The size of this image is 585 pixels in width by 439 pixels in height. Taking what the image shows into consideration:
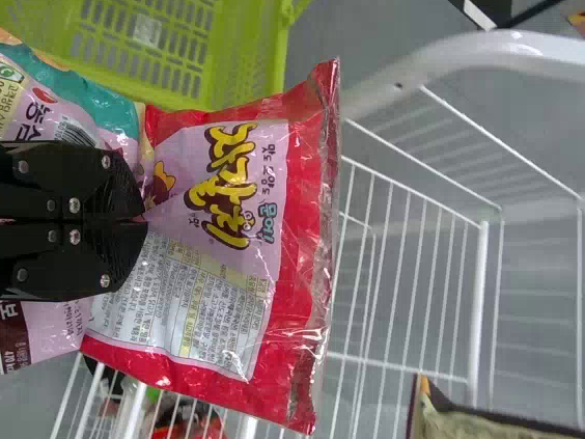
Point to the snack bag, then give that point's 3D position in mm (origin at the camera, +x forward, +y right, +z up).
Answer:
[228,244], at (169, -26, -10)

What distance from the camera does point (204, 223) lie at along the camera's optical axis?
169 millimetres

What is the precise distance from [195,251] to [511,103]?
2.68 meters

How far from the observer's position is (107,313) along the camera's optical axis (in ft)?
0.55

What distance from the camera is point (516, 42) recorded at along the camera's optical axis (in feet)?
0.77

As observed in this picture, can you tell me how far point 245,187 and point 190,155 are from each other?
0.03 m

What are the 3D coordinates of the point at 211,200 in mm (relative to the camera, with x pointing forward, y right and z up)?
(168, -34, 8)

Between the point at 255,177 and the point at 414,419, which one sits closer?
the point at 255,177

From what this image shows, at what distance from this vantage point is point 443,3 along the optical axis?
2.12 m

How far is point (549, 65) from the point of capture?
0.23m

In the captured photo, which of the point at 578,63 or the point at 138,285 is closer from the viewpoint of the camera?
the point at 138,285

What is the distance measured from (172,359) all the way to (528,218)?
40.9 centimetres

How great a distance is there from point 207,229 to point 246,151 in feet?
0.12

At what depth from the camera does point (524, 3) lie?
2583mm

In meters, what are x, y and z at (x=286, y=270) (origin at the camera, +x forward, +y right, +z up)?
(0.167, -0.002, -0.021)

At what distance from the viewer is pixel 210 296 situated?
168 millimetres

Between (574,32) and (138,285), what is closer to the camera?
(138,285)

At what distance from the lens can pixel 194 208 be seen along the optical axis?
0.17 m
